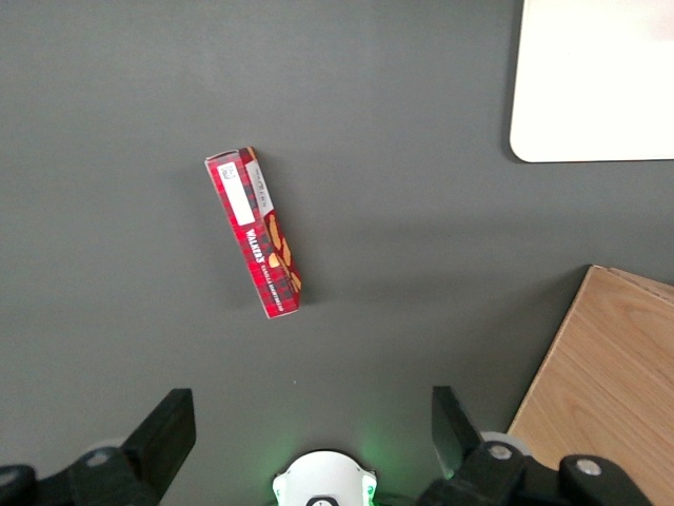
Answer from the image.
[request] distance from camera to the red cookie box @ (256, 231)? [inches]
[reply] Approx. 19.5 inches
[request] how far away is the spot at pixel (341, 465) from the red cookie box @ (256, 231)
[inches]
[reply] Approx. 18.2 inches
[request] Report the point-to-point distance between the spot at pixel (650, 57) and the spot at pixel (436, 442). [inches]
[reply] Approx. 24.4 inches
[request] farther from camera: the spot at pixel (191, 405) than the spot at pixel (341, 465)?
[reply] Nope
